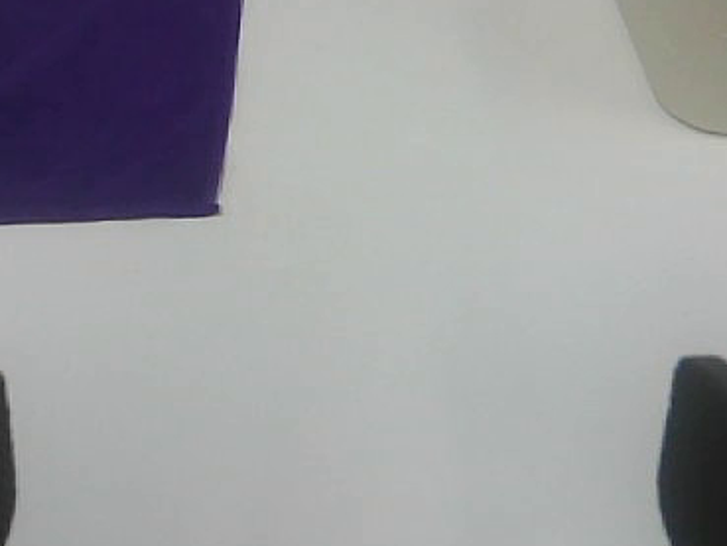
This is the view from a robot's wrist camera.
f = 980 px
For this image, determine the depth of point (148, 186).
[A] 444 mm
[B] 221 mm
A
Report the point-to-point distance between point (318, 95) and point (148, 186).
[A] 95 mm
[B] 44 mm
A
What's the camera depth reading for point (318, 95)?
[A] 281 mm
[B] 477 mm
B
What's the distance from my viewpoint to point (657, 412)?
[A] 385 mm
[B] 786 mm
A
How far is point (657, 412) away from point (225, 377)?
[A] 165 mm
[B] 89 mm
A
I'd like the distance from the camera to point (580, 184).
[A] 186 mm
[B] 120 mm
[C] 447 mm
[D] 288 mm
C
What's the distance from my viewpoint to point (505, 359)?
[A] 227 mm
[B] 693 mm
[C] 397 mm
C
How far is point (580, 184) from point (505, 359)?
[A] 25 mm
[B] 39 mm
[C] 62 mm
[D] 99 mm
D
